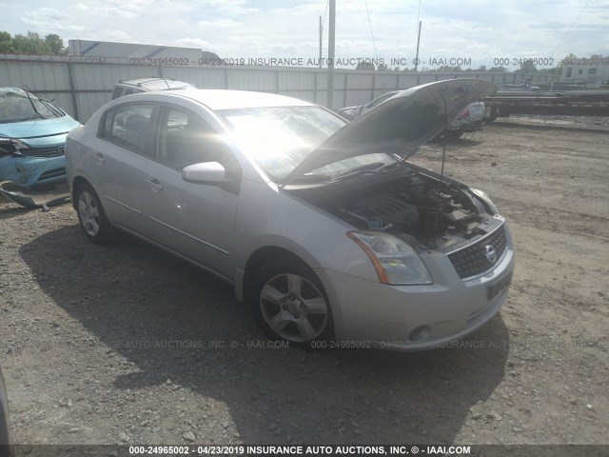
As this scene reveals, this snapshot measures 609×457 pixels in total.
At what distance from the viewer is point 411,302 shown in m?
2.56

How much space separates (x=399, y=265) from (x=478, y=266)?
63 centimetres

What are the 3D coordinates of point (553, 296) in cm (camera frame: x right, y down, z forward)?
(220, 60, 391)

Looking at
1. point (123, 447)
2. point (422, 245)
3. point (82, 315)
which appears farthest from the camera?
point (82, 315)

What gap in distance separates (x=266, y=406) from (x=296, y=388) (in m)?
0.23

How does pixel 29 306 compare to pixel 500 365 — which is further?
pixel 29 306

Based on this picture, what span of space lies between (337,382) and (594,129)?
1911cm

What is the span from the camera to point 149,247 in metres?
4.90

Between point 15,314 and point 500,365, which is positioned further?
point 15,314

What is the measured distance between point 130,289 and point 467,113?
1365 centimetres

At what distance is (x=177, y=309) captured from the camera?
3645 mm

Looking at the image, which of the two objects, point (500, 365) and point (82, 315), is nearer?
point (500, 365)

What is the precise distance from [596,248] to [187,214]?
4524mm

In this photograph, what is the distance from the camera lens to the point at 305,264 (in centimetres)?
282

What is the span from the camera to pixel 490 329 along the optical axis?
3400 millimetres

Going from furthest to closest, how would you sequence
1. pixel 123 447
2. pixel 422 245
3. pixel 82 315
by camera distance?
pixel 82 315, pixel 422 245, pixel 123 447

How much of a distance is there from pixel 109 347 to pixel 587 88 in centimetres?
3557

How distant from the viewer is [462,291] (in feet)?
8.84

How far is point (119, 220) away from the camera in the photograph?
4.41 meters

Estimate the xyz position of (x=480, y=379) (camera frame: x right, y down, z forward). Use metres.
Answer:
(1.14, 0.98, 2.86)

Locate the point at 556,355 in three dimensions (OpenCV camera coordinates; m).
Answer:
(1.77, 0.89, 3.11)

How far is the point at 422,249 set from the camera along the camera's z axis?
9.16 feet

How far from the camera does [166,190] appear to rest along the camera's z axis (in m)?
3.69
